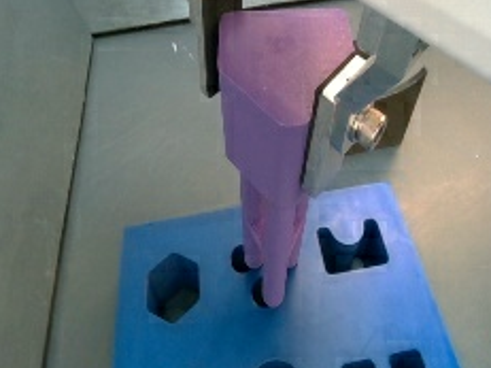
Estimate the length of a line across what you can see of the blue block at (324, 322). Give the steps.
Real size ≈ 22.9 cm
Opposite edges: (117, 322), (441, 322)
Size in pixels = 441 - 117 = 324 px
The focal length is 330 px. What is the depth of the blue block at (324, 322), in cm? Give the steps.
Depth = focal length · real size / size in pixels = 330 · 22.9 / 324 = 23.3 cm
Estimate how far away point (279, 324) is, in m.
0.234
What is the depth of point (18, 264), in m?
0.279
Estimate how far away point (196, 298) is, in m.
0.289
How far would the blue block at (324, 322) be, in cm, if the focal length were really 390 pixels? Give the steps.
Depth = focal length · real size / size in pixels = 390 · 22.9 / 324 = 27.6 cm
